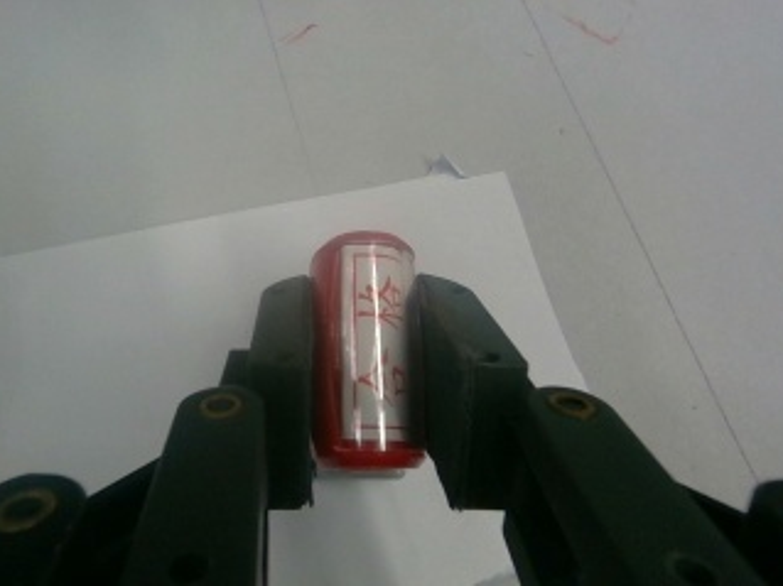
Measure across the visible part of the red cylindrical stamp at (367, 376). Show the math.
Actual size ~ 4.1 cm
Edges: (366, 231), (369, 469)
Size in the image = sqrt((369 - 366)**2 + (469 - 231)**2) = 238 px
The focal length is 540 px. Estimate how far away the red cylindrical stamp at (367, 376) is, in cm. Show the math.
Distance = focal length * actual size / size in the image = 540 * 4.1 / 238 = 9.3 cm
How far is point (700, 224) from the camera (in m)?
0.164
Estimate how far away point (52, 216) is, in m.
0.148
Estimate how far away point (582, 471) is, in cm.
5.7
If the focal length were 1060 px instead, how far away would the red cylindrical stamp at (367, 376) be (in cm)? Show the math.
Distance = focal length * actual size / size in the image = 1060 * 4.1 / 238 = 18.3 cm
